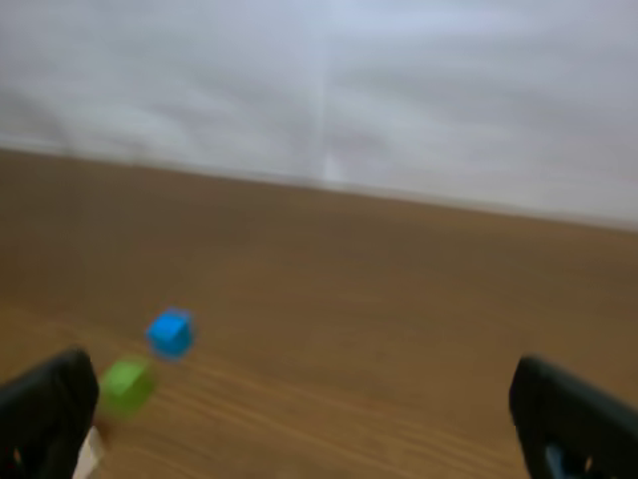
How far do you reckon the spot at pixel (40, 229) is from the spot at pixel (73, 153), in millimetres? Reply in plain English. About 312 millimeters, straight-line.
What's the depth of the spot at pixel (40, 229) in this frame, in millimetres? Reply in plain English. It's about 579 millimeters away.
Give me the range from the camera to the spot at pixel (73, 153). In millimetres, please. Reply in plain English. The camera is 831 millimeters from the spot at pixel (73, 153).
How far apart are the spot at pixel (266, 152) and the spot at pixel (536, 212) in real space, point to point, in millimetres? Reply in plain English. They're about 406 millimeters apart.
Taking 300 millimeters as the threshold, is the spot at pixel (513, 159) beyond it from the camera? yes
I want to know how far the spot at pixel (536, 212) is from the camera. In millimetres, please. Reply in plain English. Maybe 609 millimeters.
